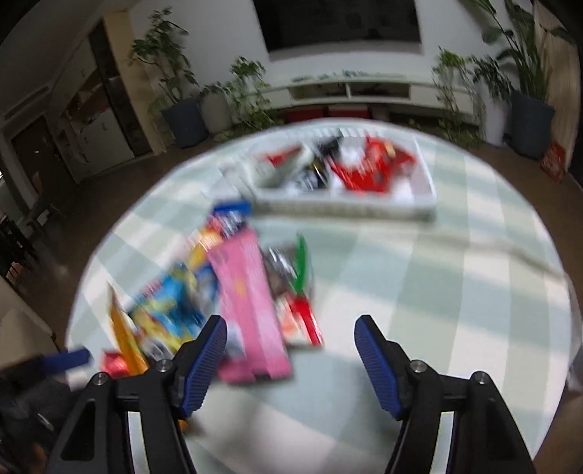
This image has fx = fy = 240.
- Distance of pixel (227, 305) from the lens in millimetres? Just the number.
= 147
- Which is the far one, pixel (253, 320) or pixel (163, 136)?
= pixel (163, 136)
- Which is closer: pixel (134, 234), pixel (390, 361)?
= pixel (390, 361)
- Compared with pixel (307, 220), is pixel (280, 293) closer to the camera? (yes/no)
= yes
- Judging from the image, how far is pixel (227, 305) from pixel (163, 136) in millimetres? Just the number.
= 2839
- How far apart are pixel (307, 220) and pixel (134, 234) in real space, point to point in millimetres? Just the number.
= 253
- what's the real distance pixel (253, 320) to pixel (390, 361)
(in millimetres) Just the number.
= 89
